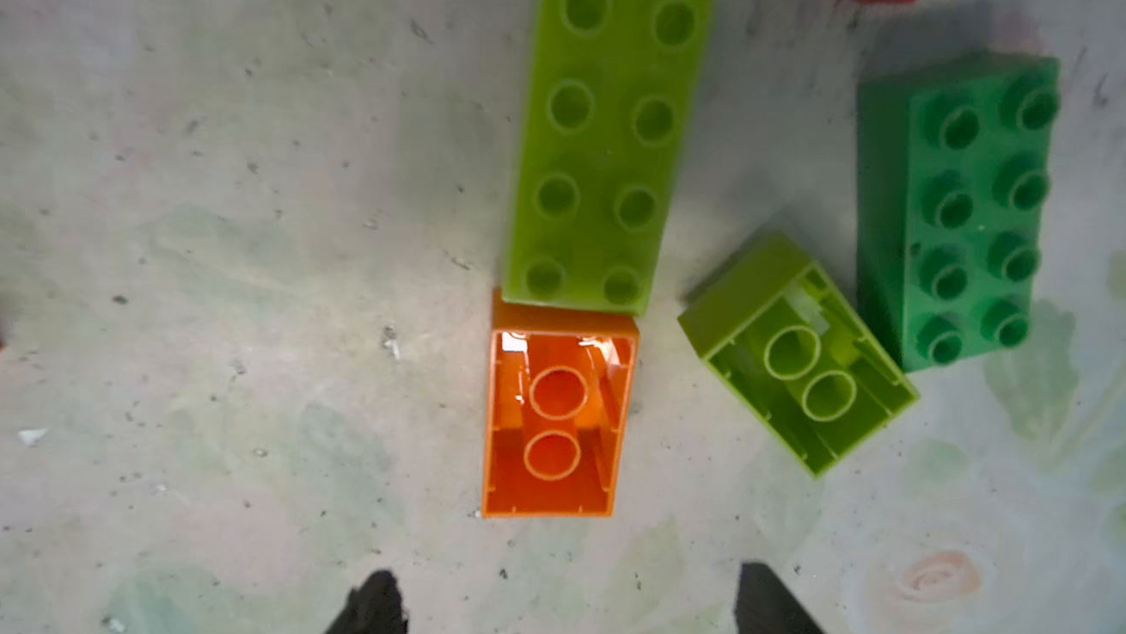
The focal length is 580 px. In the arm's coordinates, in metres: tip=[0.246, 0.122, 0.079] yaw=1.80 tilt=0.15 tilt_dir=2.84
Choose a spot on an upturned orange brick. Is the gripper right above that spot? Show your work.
Upturned orange brick: pixel (556, 409)
Going straight down, the gripper lands at: (546, 431)
Gap right in the image ≈ 0.002 m
Gap up in the image ≈ 0.006 m
Image right, in the arm's axes = (cos(yaw), sin(yaw)) = (cos(1.80), sin(1.80)) = (-0.227, 0.974)
Image up, in the arm's axes = (-sin(yaw), cos(yaw)) = (-0.974, -0.227)
Move = gap right × image right + gap up × image up = 0.002 × (-0.227, 0.974) + 0.006 × (-0.974, -0.227) = (-0.006, 0.001) m
Target = tip + move = (0.246, 0.122) + (-0.006, 0.001) = (0.240, 0.123) m
Length of the move = √((-0.006)² + 0.001²) = 0.006 m
Lined up (within 0.02 m)? 0.006 < 0.02, so yes
